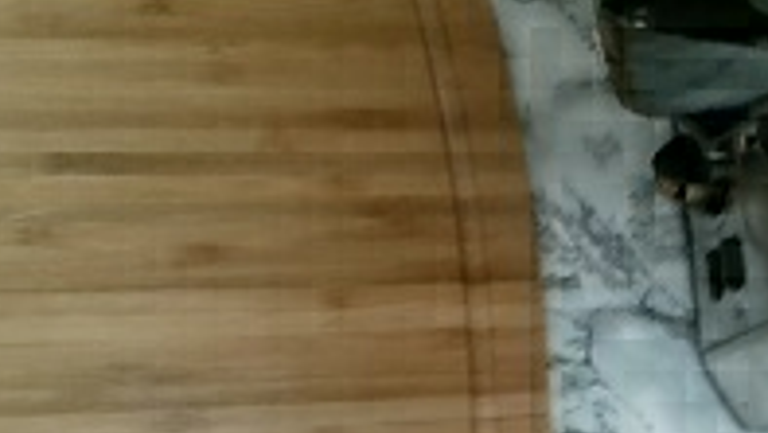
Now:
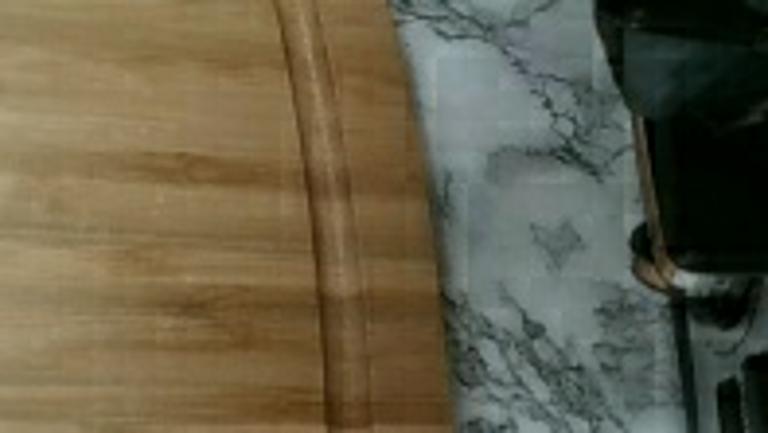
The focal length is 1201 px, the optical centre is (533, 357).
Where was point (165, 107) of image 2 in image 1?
[346, 76]
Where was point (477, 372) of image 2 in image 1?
[551, 242]
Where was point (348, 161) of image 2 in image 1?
[466, 107]
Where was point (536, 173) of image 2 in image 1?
[586, 99]
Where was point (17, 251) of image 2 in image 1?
[266, 180]
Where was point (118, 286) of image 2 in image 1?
[331, 200]
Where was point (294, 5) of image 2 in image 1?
out of view
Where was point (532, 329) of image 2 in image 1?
[586, 211]
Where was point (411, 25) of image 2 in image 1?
out of view
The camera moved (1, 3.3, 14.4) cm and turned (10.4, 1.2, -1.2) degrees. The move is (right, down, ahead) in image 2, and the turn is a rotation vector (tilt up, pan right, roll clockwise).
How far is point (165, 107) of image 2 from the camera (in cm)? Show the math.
Same point in image 1: (346, 76)
Lens distortion: small
Without the rotation = (346, 76) rotated by (-10.4, -1.2, 1.2) degrees = (329, 294)
Shift in y = 294 − 107 = 187 px
Pixels from centre = 294 − 357 = -63 px
Depth = (focal length × move down − pixels from centre × move ahead) / shift = (1201 × 3.3 − (-63) × 14.4) / 187 = (3963.3 − (-907.2)) / 187 = 4870.5 / 187 = 26.0 cm
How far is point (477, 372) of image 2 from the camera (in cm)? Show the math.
Same point in image 1: (551, 242)
Lens distortion: small
Without the rotation = (551, 242) rotated by (-10.4, -1.2, 1.2) degrees = (526, 461)
Shift in y = 461 − 372 = 89 px
Pixels from centre = 461 − 357 = 104 px
Depth = (focal length × move down − pixels from centre × move ahead) / shift = (1201 × 3.3 − 104 × 14.4) / 89 = (3963.3 − 1497.6) / 89 = 2465.7 / 89 = 27.7 cm
